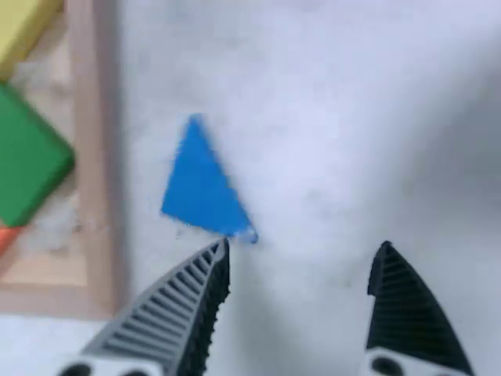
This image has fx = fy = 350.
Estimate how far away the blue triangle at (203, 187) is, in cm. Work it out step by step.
Physical size ≈ 2.6 cm
Opposite edges: (161, 208), (227, 177)
Size in the image = √((227 - 161)² + (208 - 177)²) = 73 px
Depth = focal length × physical size / size in the image = 350 × 2.6 / 73 = 12.5 cm
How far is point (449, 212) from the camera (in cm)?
11.1
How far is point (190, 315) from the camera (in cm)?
9.0
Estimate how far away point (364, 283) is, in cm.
12.1
